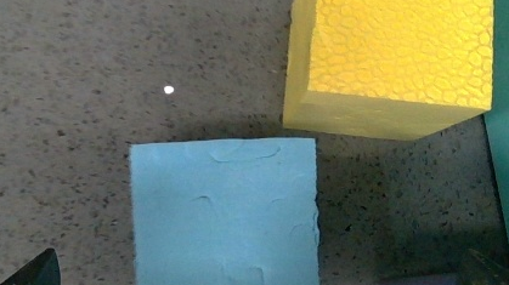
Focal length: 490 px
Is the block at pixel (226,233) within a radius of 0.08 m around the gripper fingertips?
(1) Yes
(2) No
1
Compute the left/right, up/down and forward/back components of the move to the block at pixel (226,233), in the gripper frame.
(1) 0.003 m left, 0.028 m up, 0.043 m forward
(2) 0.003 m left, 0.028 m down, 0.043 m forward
2
